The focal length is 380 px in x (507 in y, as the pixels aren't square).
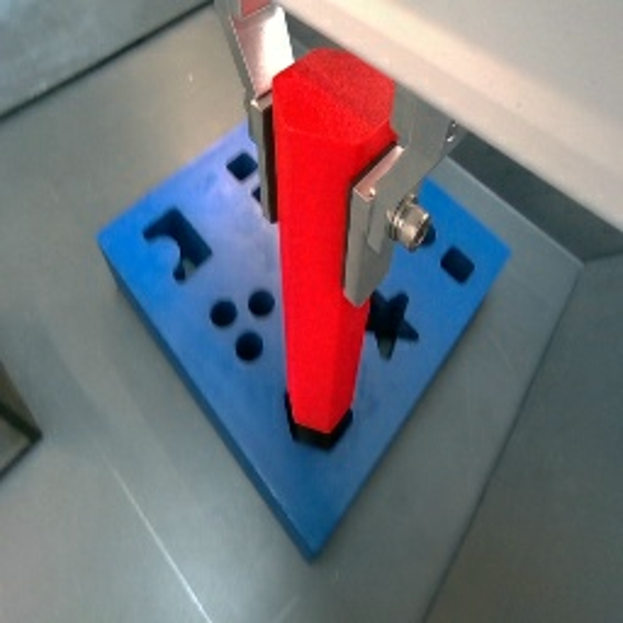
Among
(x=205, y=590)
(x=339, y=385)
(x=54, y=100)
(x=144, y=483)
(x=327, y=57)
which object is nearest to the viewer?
(x=327, y=57)

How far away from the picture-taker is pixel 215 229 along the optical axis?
0.948ft

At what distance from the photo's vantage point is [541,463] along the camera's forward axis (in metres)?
0.250

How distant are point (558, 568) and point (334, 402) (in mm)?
141

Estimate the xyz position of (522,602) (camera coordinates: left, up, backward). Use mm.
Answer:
(-119, -119, -206)

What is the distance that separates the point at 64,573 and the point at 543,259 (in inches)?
16.97

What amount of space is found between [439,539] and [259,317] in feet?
0.561

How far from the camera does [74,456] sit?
264mm

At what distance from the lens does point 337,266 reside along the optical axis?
0.462 ft

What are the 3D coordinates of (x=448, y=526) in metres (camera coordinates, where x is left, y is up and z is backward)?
(-0.099, -0.111, -0.259)

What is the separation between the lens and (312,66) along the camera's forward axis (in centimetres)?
12.7

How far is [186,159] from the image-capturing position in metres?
0.388

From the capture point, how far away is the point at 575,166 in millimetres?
63

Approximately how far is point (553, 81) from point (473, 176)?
37.6cm

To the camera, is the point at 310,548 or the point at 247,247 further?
the point at 247,247

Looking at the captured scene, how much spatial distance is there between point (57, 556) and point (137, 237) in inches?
6.57

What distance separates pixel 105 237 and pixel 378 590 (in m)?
0.265

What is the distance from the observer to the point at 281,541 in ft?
0.820

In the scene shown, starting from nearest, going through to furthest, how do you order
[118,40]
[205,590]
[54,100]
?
[205,590], [54,100], [118,40]

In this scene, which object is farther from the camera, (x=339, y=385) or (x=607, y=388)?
(x=607, y=388)

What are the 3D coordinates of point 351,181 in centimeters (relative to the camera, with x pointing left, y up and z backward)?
(-1.5, 3.0, -11.8)

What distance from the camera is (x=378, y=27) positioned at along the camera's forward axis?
80 millimetres

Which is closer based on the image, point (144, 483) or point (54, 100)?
point (144, 483)
